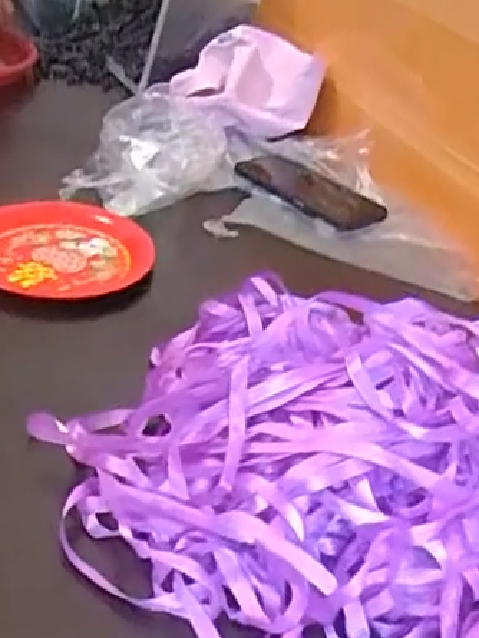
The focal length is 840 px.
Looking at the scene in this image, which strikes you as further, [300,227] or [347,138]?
[347,138]

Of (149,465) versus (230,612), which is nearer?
(230,612)

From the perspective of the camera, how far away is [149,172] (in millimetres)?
845

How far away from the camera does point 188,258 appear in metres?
0.82

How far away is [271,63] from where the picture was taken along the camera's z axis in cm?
103.5

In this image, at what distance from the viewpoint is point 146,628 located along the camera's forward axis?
55.4 cm

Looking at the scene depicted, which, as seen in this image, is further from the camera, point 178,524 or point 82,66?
point 82,66

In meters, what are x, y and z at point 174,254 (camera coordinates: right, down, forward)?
(-0.064, -0.063, 0.831)

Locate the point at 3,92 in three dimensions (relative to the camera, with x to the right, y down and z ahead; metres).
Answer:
(-0.318, -0.304, 1.147)

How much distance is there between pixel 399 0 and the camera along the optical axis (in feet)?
3.46

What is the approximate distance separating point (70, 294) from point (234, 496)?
11.91 inches

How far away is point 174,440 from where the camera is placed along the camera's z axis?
492 mm

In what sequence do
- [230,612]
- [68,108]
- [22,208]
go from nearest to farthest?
[230,612] → [22,208] → [68,108]

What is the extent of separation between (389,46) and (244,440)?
0.78 m

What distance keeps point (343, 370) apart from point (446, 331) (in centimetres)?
11.8

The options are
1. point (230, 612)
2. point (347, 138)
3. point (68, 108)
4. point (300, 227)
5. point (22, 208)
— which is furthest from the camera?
point (68, 108)

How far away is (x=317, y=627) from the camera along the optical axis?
0.44 m

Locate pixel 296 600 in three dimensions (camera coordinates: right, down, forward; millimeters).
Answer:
(29, 143, 419)

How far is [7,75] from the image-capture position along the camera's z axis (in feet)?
3.76

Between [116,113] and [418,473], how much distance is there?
58.8 centimetres

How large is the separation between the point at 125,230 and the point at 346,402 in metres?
0.39

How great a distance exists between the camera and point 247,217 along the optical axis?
0.90 metres

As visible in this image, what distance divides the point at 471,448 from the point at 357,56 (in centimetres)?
78.6
